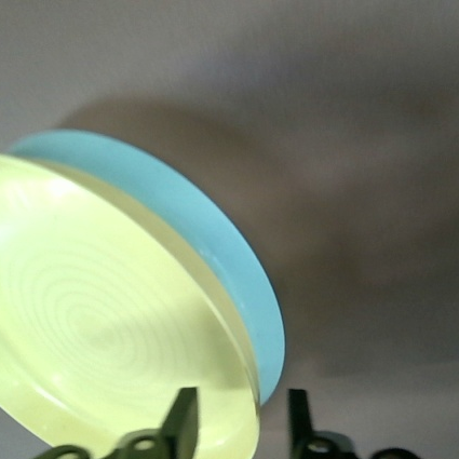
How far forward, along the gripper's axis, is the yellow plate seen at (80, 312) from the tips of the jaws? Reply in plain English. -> The forward distance from the fingertips along the gripper's axis to the yellow plate seen at (80, 312) is 4 cm.
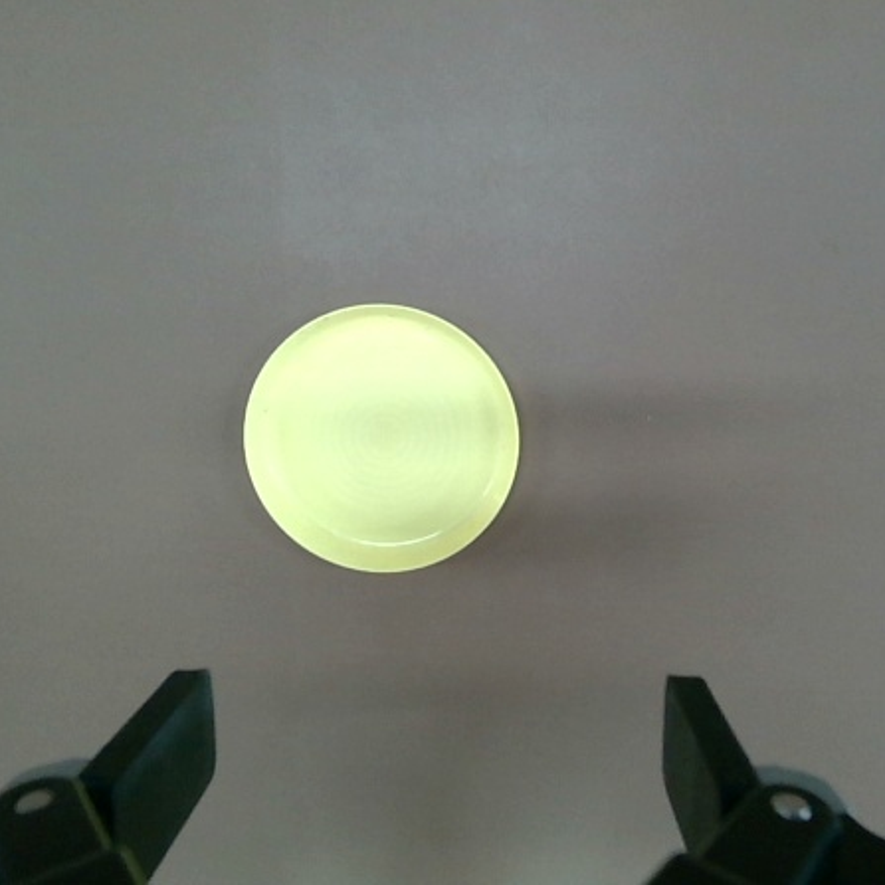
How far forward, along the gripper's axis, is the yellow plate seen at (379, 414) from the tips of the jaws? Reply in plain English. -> The forward distance from the fingertips along the gripper's axis to the yellow plate seen at (379, 414) is 37 cm.
